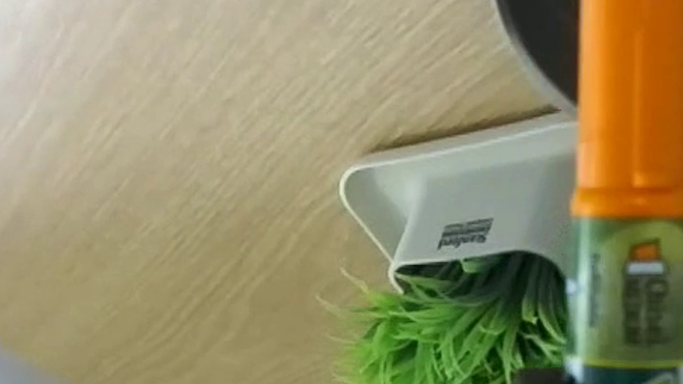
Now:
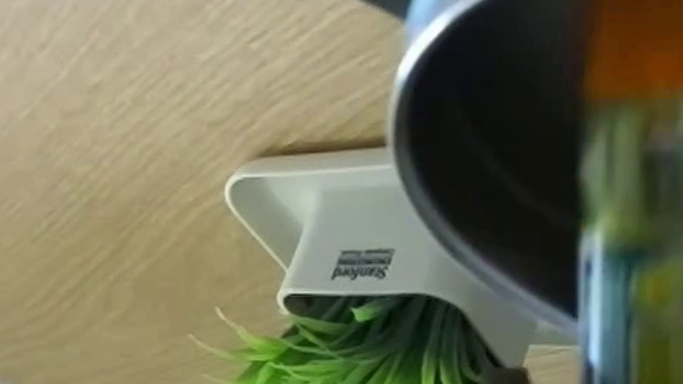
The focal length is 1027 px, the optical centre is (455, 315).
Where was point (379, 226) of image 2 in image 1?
[478, 200]
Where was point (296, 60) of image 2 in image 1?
[404, 55]
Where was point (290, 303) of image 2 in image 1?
[401, 273]
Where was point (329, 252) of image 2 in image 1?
[434, 228]
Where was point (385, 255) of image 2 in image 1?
[485, 224]
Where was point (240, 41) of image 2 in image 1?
[356, 41]
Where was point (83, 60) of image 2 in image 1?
[220, 75]
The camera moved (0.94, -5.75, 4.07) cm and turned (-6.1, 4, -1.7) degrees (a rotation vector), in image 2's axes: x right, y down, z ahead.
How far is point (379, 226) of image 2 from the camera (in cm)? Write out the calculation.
In image 1: (478, 200)
Lens distortion: small
Corrected for the turn = (478, 200) rotated by (6.1, -4, 1.7) degrees = (411, 87)
Shift in y = 87 - 226 = -139 px
Pixels from centre = 87 - 315 = -228 px
Depth = (focal length · move down - pixels from centre · move ahead) / shift = (1027 · (-5.75) - (-228) · 4.07) / (-139) = (-5905.25 - (-927.96)) / (-139) = -4977.29 / (-139) = 35.8 cm
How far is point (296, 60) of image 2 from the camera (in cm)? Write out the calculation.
In image 1: (404, 55)
Lens distortion: small
Corrected for the turn = (404, 55) rotated by (6.1, -4, 1.7) degrees = (338, -70)
Shift in y = -70 - 60 = -130 px
Pixels from centre = -70 - 315 = -385 px
Depth = (focal length · move down - pixels from centre · move ahead) / shift = (1027 · (-5.75) - (-385) · 4.07) / (-130) = (-5905.25 - (-1566.95)) / (-130) = -4338.3 / (-130) = 33.4 cm
